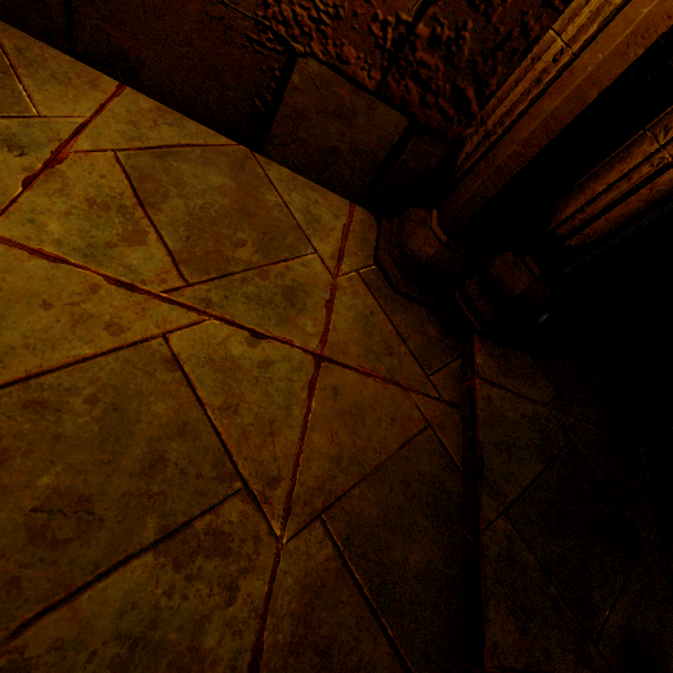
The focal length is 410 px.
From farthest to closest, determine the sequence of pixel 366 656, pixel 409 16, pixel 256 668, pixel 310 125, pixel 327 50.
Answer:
pixel 310 125
pixel 327 50
pixel 409 16
pixel 366 656
pixel 256 668

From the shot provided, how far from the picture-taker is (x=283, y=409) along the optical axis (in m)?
1.49

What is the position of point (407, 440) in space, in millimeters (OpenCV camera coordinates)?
(289, 414, 1658)

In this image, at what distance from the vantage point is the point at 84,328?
4.37 feet

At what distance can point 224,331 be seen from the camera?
5.00 ft

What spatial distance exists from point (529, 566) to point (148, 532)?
131cm

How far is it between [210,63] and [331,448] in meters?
1.61

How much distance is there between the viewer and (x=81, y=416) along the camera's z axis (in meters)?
1.23

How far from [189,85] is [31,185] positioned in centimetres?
76

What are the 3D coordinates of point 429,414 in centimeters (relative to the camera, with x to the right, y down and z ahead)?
(40, 33, 176)

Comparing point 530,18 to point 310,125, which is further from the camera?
point 310,125

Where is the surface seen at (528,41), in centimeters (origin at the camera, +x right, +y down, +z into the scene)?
(69, -106, 138)

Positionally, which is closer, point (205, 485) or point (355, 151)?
point (205, 485)

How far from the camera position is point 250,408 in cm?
145

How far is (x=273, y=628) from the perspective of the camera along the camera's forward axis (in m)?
1.21

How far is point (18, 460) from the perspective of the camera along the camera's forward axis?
114 cm

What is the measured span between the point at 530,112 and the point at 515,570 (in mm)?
1684

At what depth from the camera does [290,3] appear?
1426mm

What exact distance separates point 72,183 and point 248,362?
2.96 feet

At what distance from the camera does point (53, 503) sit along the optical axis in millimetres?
1130

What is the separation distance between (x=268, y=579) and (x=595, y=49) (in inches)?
75.7

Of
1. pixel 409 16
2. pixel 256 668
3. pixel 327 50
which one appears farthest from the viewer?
pixel 327 50

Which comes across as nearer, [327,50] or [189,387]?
[189,387]
